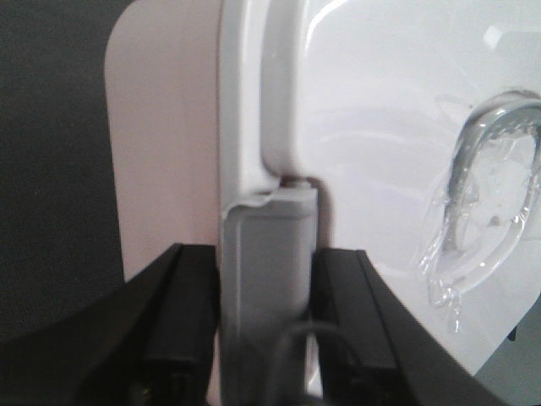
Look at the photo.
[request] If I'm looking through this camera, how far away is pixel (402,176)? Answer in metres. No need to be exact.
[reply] 0.13 m
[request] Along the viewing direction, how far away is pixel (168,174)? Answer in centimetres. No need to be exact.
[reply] 12 cm
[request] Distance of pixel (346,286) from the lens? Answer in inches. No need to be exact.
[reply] 3 in
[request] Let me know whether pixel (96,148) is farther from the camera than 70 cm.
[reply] No
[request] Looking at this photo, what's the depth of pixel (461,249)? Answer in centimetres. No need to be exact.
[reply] 17 cm
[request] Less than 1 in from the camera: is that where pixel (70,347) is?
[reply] No
